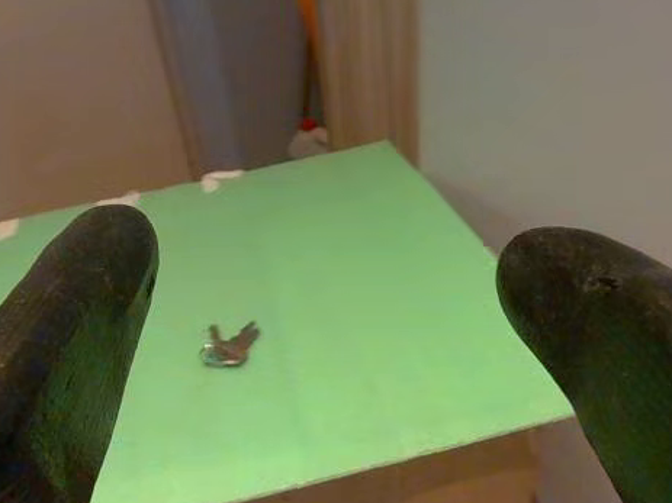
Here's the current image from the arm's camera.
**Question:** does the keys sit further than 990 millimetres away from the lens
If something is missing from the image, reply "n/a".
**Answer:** No.

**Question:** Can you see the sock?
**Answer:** No.

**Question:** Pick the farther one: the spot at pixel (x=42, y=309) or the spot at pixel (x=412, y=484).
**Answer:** The spot at pixel (x=412, y=484).

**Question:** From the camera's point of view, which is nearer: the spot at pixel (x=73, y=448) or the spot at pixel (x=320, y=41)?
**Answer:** The spot at pixel (x=73, y=448).

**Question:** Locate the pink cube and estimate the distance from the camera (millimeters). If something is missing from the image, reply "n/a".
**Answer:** n/a

